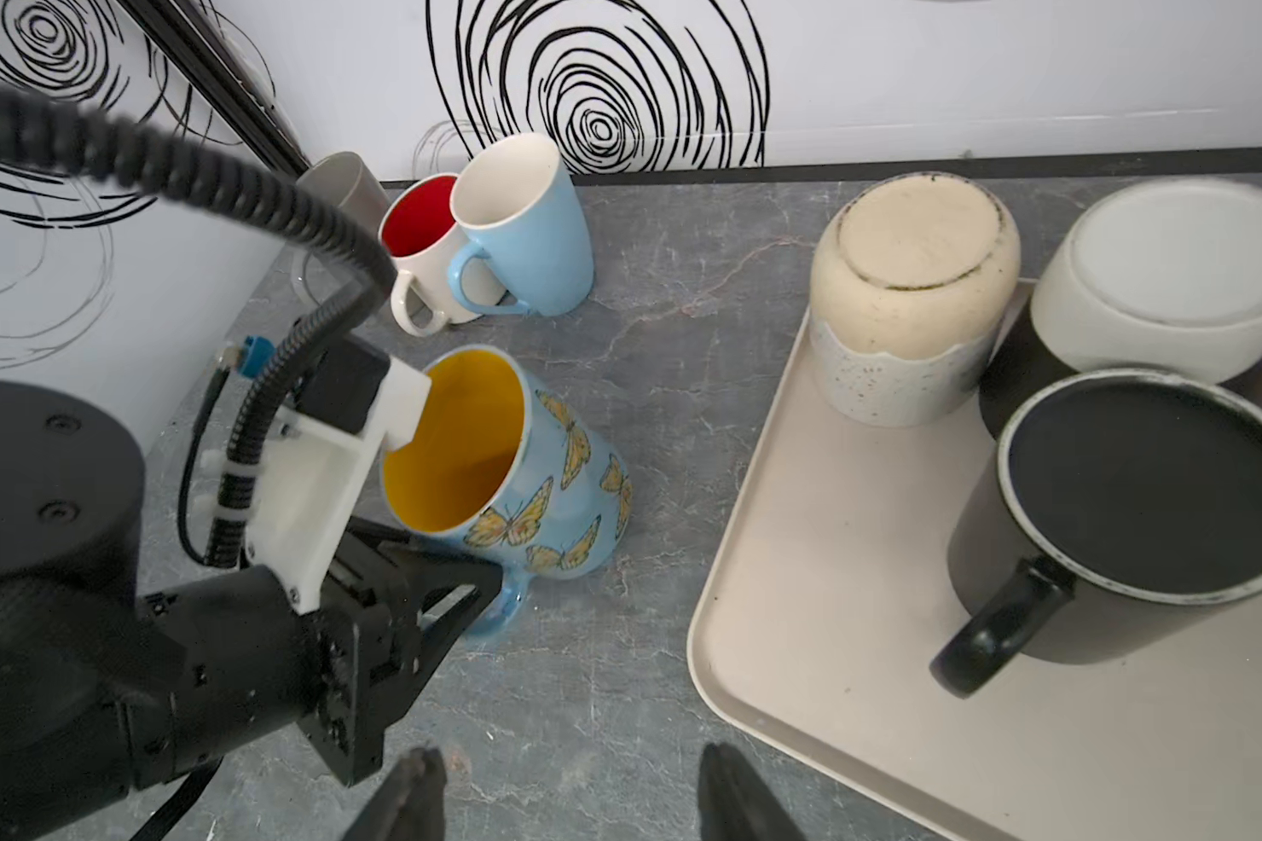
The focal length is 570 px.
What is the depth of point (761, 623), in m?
0.302
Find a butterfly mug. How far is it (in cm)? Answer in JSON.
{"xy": [556, 480], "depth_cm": 25.8}
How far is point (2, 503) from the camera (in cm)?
11.3
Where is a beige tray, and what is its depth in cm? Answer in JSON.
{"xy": [835, 737], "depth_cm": 26.8}
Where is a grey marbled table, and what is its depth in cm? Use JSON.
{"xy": [594, 720], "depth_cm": 31.4}
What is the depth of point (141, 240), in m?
0.617
